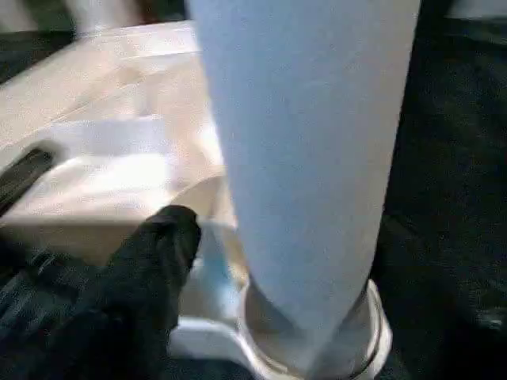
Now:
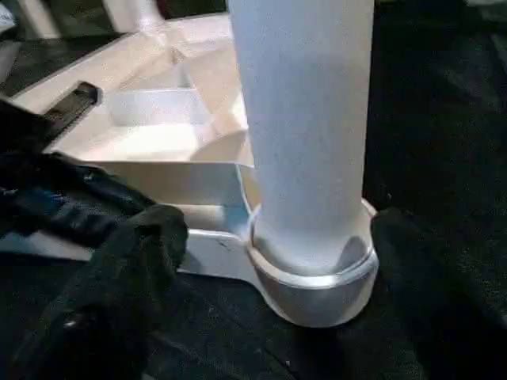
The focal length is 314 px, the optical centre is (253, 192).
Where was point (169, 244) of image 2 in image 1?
on the gripper
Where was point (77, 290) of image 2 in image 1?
on the gripper
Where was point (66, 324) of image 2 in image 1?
on the gripper
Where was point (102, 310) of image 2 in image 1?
on the gripper
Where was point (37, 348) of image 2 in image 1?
on the gripper
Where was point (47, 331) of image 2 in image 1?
on the gripper
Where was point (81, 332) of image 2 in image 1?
on the gripper
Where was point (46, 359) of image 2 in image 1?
on the gripper
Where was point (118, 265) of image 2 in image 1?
on the gripper
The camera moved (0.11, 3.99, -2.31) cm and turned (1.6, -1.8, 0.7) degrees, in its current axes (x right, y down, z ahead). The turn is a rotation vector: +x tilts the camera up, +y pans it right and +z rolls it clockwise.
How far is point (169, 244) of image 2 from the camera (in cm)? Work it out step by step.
Same point in image 1: it moves with the camera, so can't triangulate
Depth ≈ 8.8 cm
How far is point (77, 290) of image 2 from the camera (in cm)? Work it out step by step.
Same point in image 1: it moves with the camera, so can't triangulate
Depth ≈ 6.3 cm
